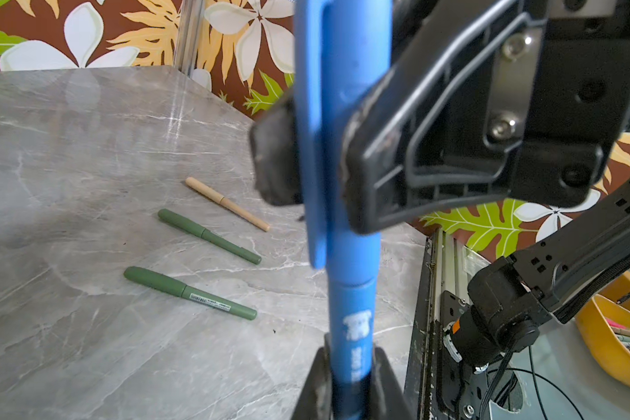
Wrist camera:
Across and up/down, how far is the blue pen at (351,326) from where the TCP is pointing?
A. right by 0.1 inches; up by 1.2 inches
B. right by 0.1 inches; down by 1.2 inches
A
